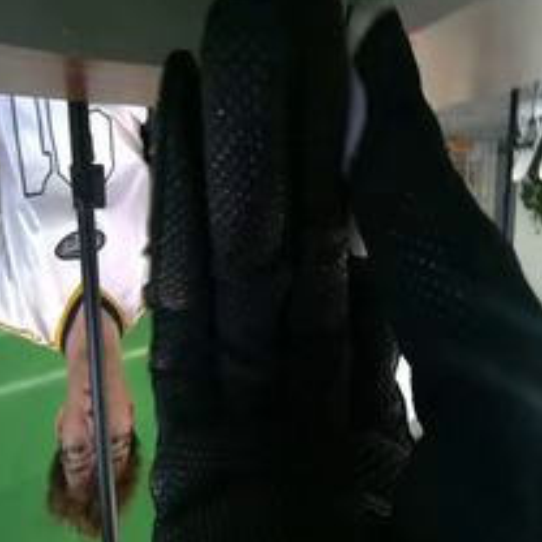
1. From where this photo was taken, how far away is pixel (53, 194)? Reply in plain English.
Maybe 25.4 in.
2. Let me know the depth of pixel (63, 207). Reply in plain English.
25.8 in or so.
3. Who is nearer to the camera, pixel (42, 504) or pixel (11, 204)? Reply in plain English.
Pixel (11, 204) sits closer.
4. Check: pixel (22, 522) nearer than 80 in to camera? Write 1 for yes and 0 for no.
1
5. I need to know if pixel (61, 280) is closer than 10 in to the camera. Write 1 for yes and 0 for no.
0
